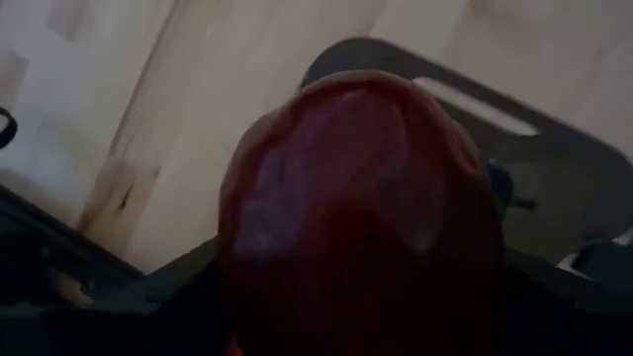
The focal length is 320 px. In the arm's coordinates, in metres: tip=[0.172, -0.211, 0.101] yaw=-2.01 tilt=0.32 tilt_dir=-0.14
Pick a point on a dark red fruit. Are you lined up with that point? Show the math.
Dark red fruit: at (361, 214)
Where the gripper would land: (348, 236)
Offset right in the image: about 0.003 m
Offset up in the image: about 0.015 m
Image right, in the arm's axes = (cos(yaw), sin(yaw)) = (cos(-2.01), sin(-2.01)) = (-0.425, -0.905)
Image up, in the arm's axes = (-sin(yaw), cos(yaw)) = (0.905, -0.425)
Move = offset right * image right + offset up * image up = 0.003 * (-0.425, -0.905) + 0.015 * (0.905, -0.425) = (0.012, -0.009) m
New position = tip + move = (0.172, -0.211) + (0.012, -0.009) = (0.184, -0.220) m
Distance to move = sqrt(0.012^2 + (-0.009)^2) = 0.015 m
Lined up (within 0.02 m)? 0.015 < 0.02, so yes
